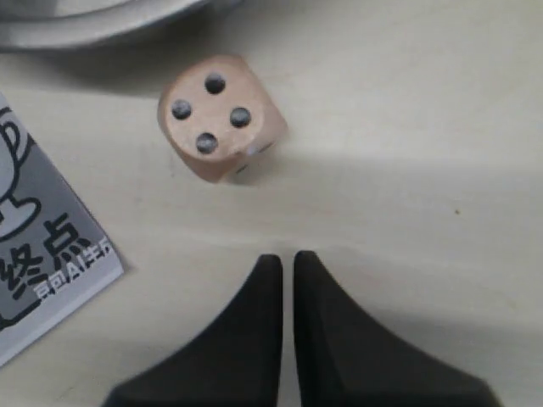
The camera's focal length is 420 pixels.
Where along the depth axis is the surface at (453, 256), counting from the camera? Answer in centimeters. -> 13.8 centimeters.
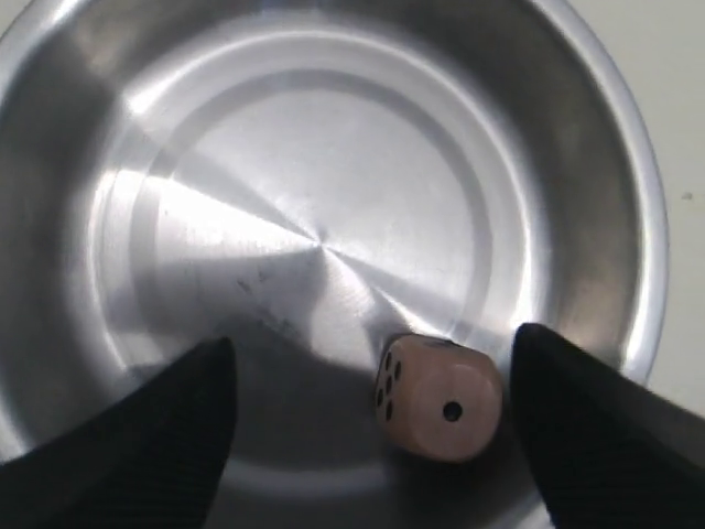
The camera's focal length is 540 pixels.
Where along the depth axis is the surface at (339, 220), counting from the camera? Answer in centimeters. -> 18.0 centimeters.
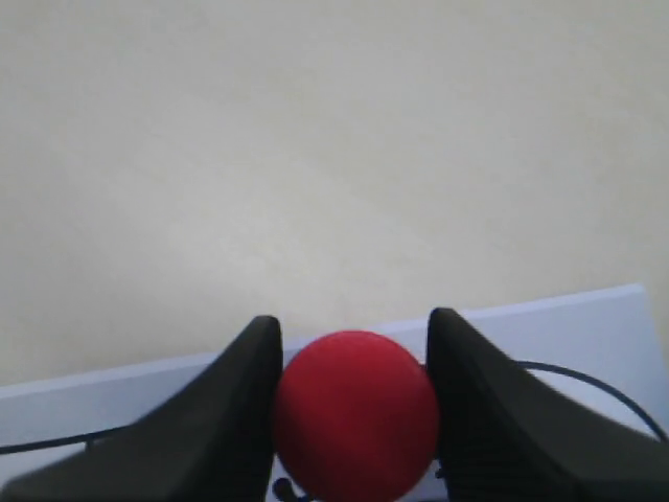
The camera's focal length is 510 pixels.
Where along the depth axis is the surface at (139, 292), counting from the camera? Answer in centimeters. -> 19.0 centimeters.
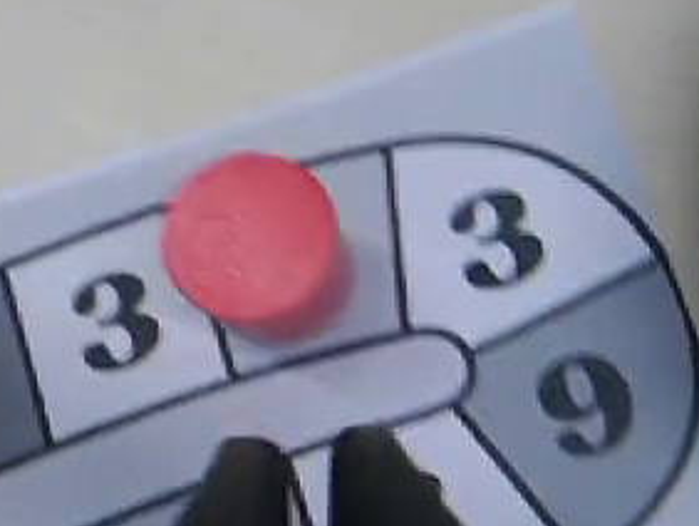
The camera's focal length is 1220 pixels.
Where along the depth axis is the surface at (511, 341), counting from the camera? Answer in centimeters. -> 27.9 centimeters.
